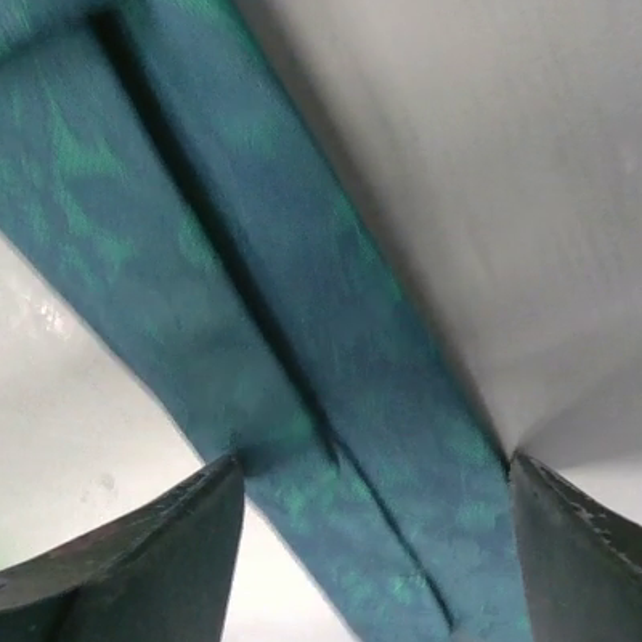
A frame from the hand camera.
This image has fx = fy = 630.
how far is the hand from the teal fabric located at (389, 503) at the finger tips approx 12 mm
